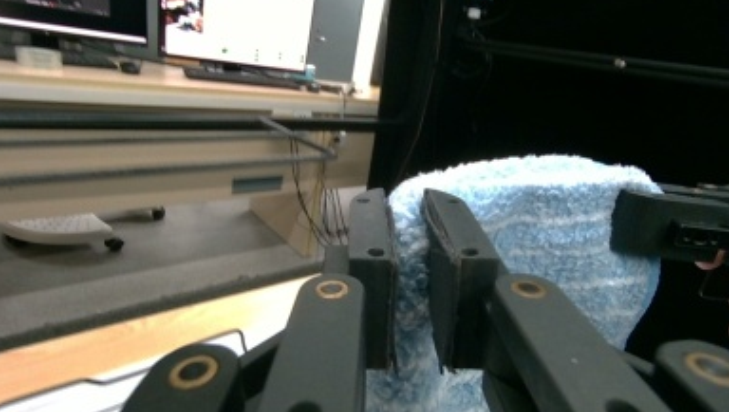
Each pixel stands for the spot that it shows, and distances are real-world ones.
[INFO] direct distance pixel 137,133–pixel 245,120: 417mm
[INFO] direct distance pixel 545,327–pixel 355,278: 35mm
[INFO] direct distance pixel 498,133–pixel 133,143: 1249mm
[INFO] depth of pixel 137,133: 1293mm
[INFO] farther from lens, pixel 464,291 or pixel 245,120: pixel 245,120
